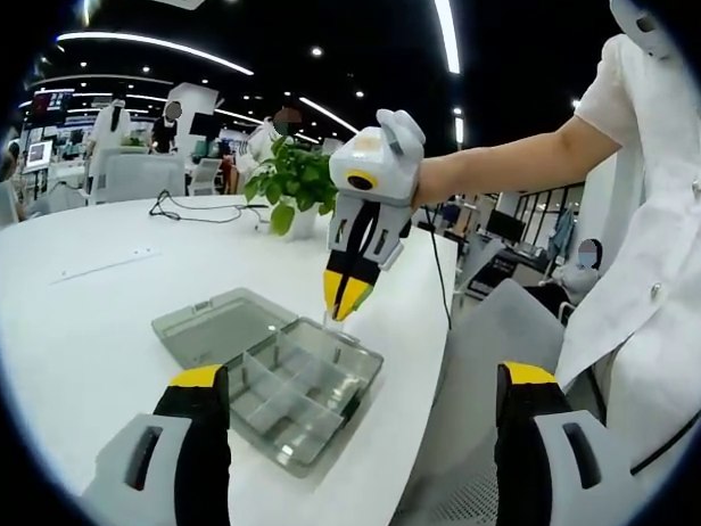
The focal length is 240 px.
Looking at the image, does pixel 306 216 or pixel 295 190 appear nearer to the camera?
pixel 295 190

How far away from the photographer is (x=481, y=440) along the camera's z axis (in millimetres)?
159

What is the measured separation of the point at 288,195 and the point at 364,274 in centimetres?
51.2

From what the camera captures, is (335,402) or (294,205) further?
(294,205)

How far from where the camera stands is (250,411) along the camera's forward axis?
0.19 meters

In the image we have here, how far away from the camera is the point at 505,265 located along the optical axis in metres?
2.43

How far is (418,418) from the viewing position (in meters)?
0.23

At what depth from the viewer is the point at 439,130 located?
4.26m

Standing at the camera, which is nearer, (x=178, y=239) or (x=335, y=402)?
(x=335, y=402)

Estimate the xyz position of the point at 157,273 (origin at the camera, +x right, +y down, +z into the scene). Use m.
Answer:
(-0.357, 0.020, 0.336)

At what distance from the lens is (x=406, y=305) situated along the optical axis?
0.50 metres

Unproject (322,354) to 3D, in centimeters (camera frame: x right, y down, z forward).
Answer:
(-3.6, 11.6, 28.7)

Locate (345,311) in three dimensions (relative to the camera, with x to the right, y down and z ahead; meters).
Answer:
(-0.005, 0.046, 0.227)

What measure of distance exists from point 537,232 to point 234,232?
5.43 metres

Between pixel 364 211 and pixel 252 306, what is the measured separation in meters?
0.20

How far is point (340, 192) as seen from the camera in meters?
0.24

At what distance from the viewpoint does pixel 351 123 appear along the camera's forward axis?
4.99m

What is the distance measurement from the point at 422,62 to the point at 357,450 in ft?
13.04

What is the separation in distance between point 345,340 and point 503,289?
295 mm

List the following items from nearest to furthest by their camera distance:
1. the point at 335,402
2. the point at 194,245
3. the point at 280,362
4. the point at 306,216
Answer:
the point at 335,402, the point at 280,362, the point at 194,245, the point at 306,216

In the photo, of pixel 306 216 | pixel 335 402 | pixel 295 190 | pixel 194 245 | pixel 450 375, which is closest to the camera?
pixel 335 402

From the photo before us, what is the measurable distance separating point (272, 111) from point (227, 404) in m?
6.05

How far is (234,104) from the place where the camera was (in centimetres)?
425.4
